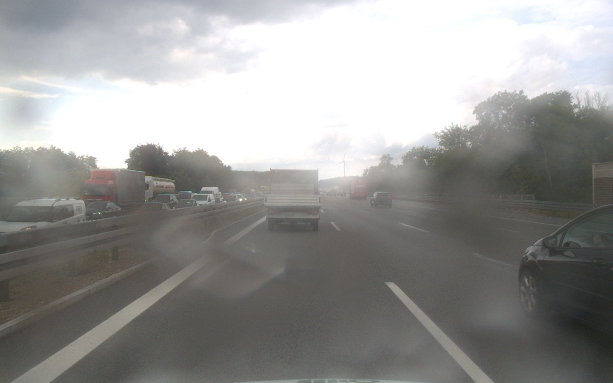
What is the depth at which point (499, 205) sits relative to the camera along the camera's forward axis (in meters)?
47.4

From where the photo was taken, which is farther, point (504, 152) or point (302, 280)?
point (504, 152)

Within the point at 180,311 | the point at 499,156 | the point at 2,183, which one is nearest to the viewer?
the point at 180,311

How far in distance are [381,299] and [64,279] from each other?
5126 millimetres

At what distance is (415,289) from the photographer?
25.8 feet

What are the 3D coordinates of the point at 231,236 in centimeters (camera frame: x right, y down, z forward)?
(-269, 153, 1744)

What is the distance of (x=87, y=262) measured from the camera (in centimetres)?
977

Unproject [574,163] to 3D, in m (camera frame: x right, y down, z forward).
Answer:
(35.12, -3.17, 68.76)

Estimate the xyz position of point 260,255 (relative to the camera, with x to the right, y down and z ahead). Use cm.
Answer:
(-121, 151, 1209)

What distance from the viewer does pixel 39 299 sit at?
22.9ft

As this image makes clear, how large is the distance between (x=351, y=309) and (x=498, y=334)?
1889 millimetres

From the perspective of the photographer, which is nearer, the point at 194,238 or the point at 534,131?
the point at 194,238

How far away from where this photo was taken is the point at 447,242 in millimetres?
15531

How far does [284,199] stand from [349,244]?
3237 mm

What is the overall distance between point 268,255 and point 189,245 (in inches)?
111

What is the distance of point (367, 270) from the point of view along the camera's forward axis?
10.0m

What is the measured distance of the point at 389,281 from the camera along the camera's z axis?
8.70 metres

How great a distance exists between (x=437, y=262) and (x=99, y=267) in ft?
22.7

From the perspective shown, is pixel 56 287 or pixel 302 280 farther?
pixel 302 280

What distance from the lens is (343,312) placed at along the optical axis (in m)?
6.51

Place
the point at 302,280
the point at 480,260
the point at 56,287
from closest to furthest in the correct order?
the point at 56,287
the point at 302,280
the point at 480,260

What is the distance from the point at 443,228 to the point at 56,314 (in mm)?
17420

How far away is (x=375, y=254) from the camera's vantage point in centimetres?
1238
